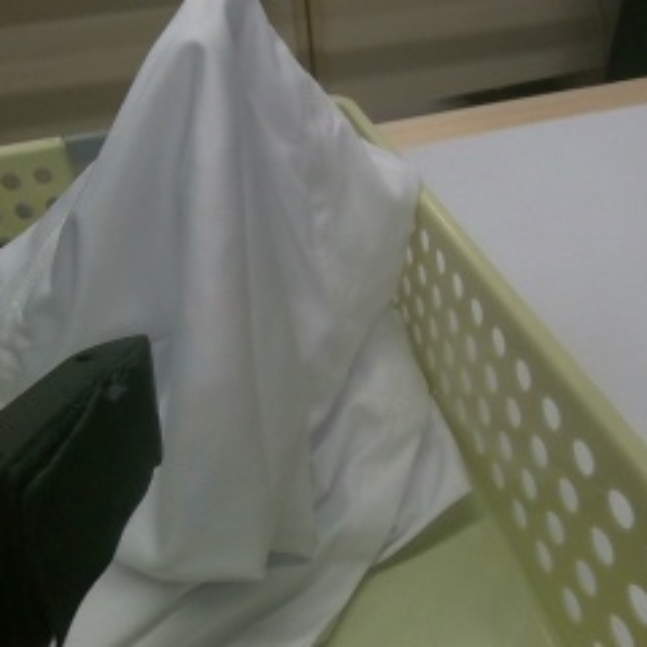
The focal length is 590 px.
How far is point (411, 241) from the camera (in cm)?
23.1
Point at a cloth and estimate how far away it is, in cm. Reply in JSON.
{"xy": [241, 335], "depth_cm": 15.2}
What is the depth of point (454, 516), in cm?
20.6
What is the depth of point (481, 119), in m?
0.530
